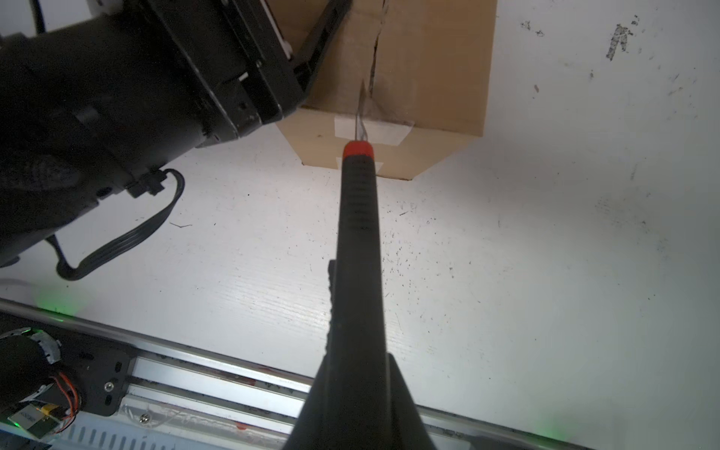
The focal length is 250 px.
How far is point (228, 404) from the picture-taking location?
29.7cm

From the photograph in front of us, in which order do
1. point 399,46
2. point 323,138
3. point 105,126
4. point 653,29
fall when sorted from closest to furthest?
1. point 105,126
2. point 399,46
3. point 323,138
4. point 653,29

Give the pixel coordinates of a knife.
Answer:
(358, 218)

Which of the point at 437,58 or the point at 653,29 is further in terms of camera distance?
the point at 653,29

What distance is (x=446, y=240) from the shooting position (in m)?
0.312

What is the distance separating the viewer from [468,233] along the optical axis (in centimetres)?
31.4

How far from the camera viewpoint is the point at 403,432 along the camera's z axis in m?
0.053

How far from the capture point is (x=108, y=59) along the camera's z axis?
0.095 metres

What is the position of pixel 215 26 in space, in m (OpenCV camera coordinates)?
(-0.055, -0.070, 0.096)

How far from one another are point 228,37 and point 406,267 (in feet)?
0.871

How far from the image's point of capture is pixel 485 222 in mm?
315

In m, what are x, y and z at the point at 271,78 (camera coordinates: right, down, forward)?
(-0.036, -0.055, 0.104)

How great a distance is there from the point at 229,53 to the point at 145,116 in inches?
1.68

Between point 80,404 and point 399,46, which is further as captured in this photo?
point 80,404

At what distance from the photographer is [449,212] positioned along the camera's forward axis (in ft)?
1.024

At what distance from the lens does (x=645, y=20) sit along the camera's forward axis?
1.076ft

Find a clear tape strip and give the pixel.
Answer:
(393,132)

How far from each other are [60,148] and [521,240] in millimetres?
389

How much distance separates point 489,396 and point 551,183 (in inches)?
10.37
